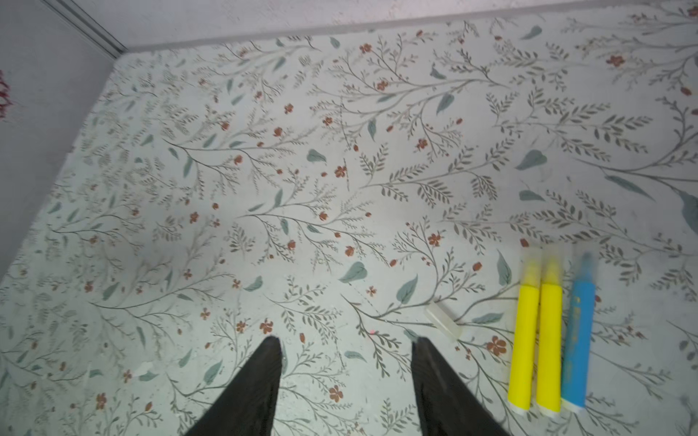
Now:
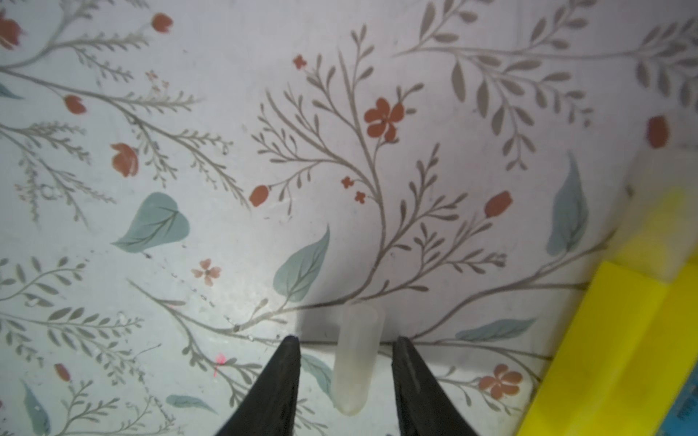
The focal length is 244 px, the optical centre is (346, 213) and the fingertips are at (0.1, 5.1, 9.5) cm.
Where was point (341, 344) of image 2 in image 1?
[424, 324]
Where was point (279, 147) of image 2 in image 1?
[400, 247]
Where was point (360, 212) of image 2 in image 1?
[428, 269]
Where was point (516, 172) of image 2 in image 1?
[480, 255]
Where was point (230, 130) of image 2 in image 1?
[385, 242]
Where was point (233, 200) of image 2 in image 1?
[383, 264]
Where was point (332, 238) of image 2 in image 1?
[418, 278]
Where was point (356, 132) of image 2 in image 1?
[425, 243]
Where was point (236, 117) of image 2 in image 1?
[387, 238]
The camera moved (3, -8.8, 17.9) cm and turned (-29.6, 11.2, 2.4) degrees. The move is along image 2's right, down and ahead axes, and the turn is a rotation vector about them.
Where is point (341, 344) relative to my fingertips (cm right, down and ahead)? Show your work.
Same point in image 1: (424, 324)
Lens distortion: small
Without the rotation = (424, 324) rotated by (29.6, -11.2, -2.4) degrees = (370, 187)
Parallax in y = 187 - 344 = -157 px
Pixels from centre = 187 - 213 = -26 px
Depth = (focal length · move down - pixels from centre · move ahead) / parallax = (244 · (-8.8) - (-26) · 17.9) / (-157) = (-2147.2 - (-465.4)) / (-157) = -1681.8 / (-157) = 10.7 cm
Right of the camera ≈ -0.2 cm
Down from the camera ≈ 5.4 cm
From the fingertips = (right, down, depth) - fingertips = (-0.2, 5.4, 10.7) - (0.1, 5.1, 9.5) = (-0.3, 0.3, 1.2) cm
Would closing now pinch that exact spot? maybe
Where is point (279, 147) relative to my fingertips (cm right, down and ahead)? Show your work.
Same point in image 1: (400, 247)
Lens distortion: small
Without the rotation = (400, 247) rotated by (29.6, -11.2, -2.4) degrees = (351, 115)
Parallax in x = 351 - 279 = 72 px
Pixels from centre = 351 - 346 = 5 px
Depth = (focal length · move right - pixels from centre · move ahead) / parallax = (244 · 3 - 5 · 17.9) / 72 = (732 - 89.5) / 72 = 642.5 / 72 = 8.9 cm
Right of the camera = (x - centre x) · depth / focal length = (279 - 346) · 8.9 / 244 = -2.4 cm
Down from the camera = (y - centre y) · depth / focal length = (147 - 213) · 8.9 / 244 = -2.4 cm
From the fingertips = (right, down, depth) - fingertips = (-2.4, -2.4, 8.9) - (0.1, 5.1, 9.5) = (-2.5, -7.5, -0.6) cm
Would closing now pinch that exact spot? no
